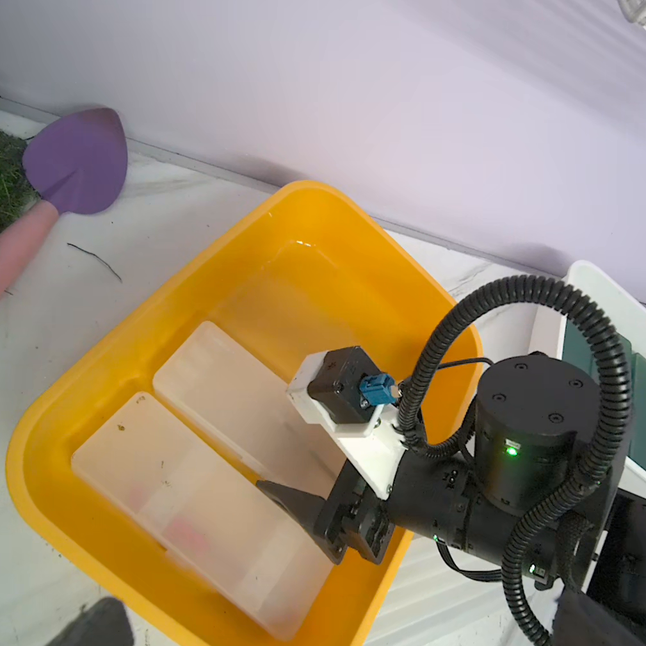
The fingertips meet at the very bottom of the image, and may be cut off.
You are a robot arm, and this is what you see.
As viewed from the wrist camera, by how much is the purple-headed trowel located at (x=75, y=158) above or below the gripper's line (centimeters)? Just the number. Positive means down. -7.9
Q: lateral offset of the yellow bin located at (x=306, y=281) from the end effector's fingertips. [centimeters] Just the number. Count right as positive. -4.5
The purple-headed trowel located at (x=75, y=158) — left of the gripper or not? Yep
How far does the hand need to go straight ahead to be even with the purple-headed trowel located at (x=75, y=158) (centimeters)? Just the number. 35.2
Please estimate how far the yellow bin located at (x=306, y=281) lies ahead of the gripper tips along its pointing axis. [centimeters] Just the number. 37.9
